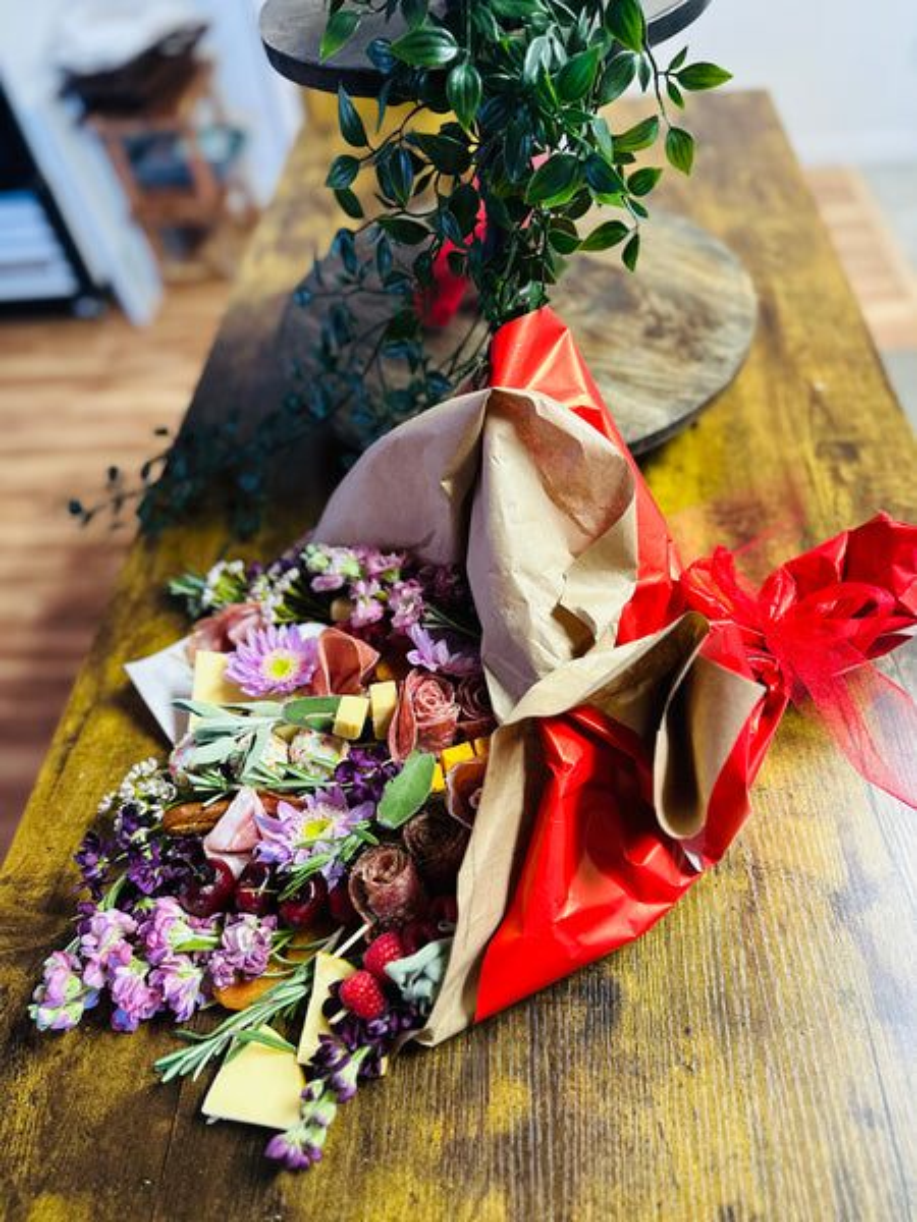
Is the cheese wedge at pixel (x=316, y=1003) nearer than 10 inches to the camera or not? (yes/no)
no
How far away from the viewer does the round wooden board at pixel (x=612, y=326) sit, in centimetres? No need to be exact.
about 81 centimetres
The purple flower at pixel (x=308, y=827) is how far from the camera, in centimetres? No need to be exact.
about 59 centimetres
